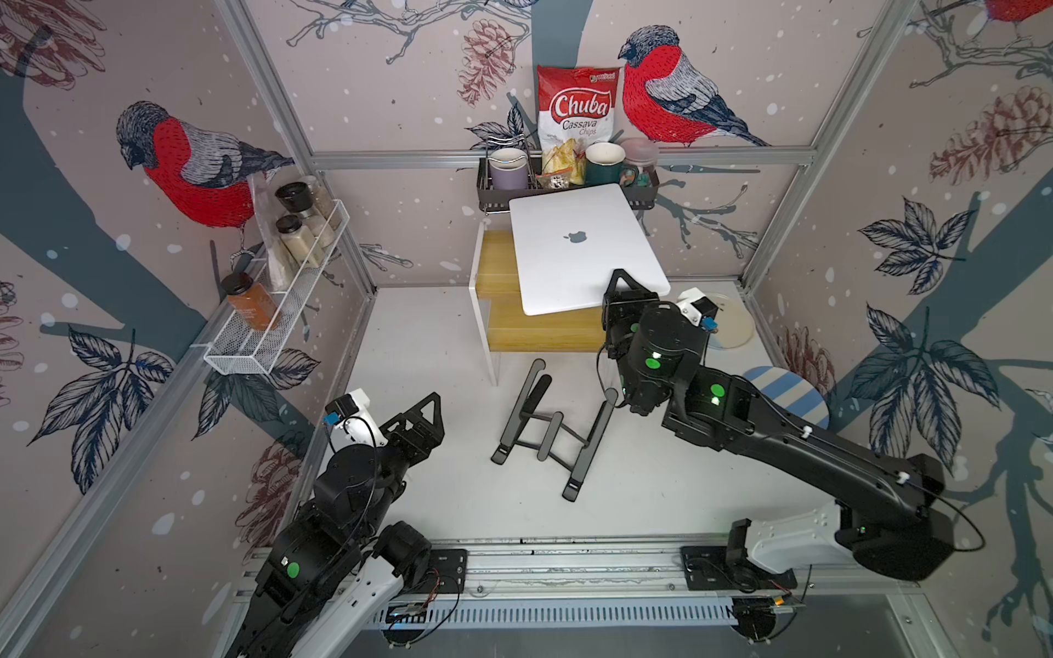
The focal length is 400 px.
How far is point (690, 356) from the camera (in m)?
0.393
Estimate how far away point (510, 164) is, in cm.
82.3
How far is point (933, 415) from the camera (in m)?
0.698
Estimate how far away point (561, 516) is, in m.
0.810
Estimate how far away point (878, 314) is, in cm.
80.4
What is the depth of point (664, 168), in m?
1.024
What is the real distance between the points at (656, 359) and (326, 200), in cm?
81.4
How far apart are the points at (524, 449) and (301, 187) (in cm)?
71.6
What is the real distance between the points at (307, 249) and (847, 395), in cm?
119.5
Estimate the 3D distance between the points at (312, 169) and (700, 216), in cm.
102.1
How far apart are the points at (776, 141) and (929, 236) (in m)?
0.392
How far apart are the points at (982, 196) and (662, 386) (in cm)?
63.3
